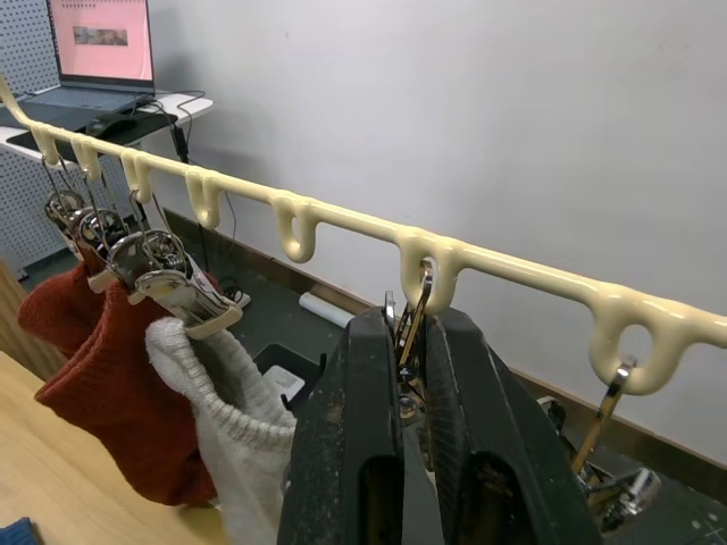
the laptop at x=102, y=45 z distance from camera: 1.10 m
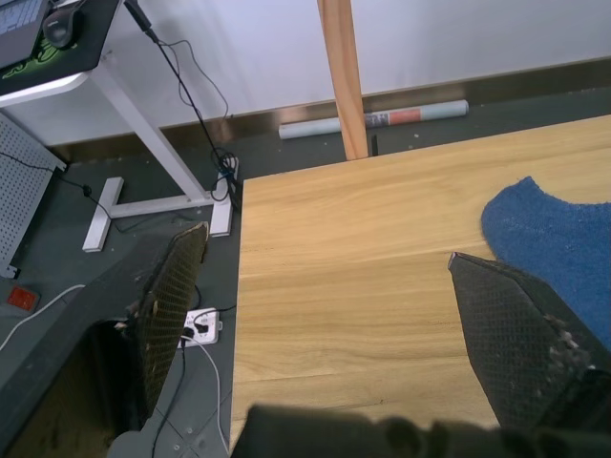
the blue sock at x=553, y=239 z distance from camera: 0.25 m
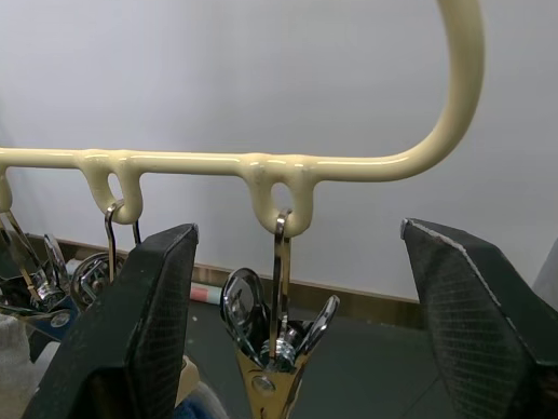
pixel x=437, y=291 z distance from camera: 0.09 m
